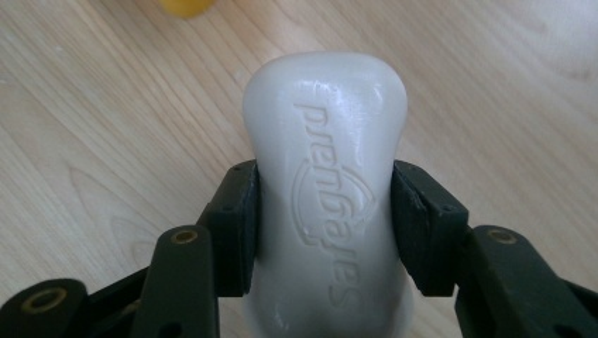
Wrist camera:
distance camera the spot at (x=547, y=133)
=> 151 mm.
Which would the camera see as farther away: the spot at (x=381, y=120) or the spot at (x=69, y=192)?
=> The spot at (x=69, y=192).
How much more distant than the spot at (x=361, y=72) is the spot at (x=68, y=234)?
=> 58 mm.
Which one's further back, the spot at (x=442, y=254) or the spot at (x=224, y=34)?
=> The spot at (x=224, y=34).
